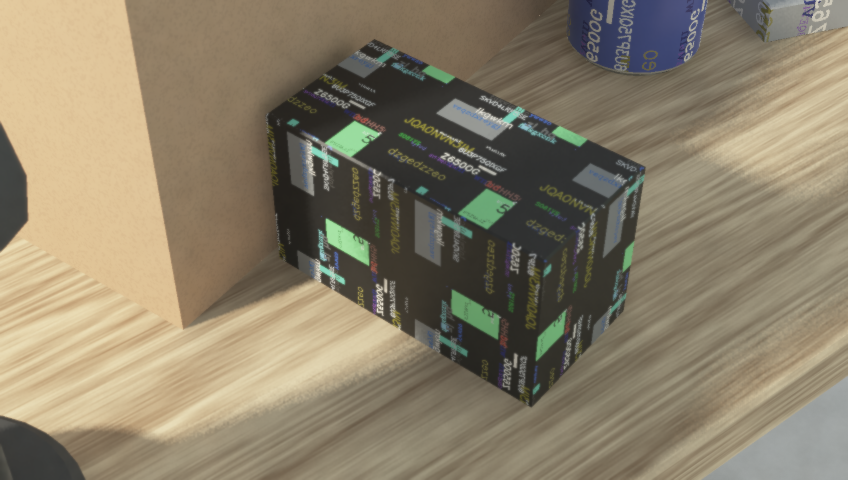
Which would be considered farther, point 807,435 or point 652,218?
point 807,435

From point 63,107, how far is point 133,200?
1.62 inches

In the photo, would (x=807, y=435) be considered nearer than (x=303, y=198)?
No

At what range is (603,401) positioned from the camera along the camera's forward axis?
49.2 cm

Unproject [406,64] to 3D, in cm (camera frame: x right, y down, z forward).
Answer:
(-0.7, -6.8, 51.7)

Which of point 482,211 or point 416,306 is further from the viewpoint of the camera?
point 416,306

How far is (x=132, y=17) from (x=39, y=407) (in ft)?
0.516

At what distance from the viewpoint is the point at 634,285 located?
0.536 m

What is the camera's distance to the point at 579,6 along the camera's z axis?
63.0cm

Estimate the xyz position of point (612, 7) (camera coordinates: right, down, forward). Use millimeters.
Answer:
(87, -108, 613)

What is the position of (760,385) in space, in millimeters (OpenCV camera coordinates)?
(126, 55, 498)

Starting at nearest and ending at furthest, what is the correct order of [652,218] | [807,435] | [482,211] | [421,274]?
[482,211], [421,274], [652,218], [807,435]

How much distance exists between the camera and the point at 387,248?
0.491 meters

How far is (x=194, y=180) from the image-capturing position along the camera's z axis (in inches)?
19.04

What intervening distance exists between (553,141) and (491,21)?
167mm

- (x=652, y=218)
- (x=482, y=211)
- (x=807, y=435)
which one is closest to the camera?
(x=482, y=211)

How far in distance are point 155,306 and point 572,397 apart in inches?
6.54

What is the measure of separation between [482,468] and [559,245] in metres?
0.087

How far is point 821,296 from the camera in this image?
532 millimetres

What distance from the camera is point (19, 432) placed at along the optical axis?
436mm

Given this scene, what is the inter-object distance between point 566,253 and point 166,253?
14.9 cm

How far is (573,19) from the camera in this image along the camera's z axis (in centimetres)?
64.0

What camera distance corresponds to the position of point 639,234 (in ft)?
1.831
